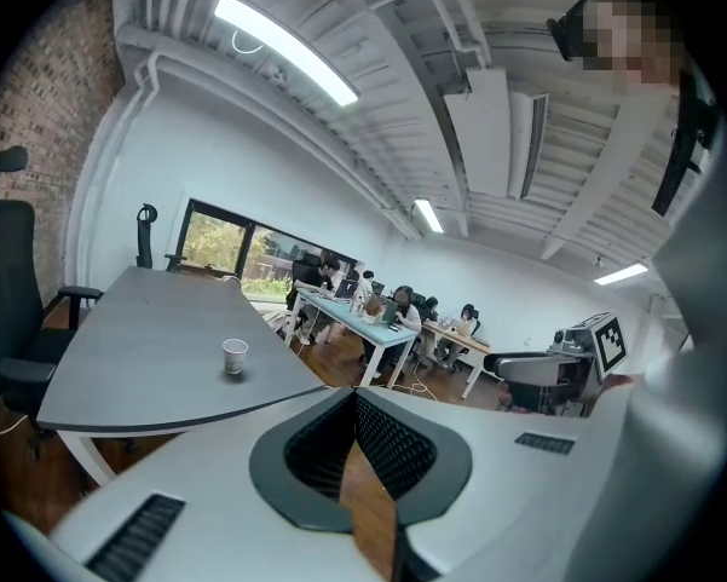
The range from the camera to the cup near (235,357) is 0.45 metres.
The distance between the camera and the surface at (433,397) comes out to 2.04 metres.
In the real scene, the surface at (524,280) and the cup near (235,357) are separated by 4.63 metres, point to point.
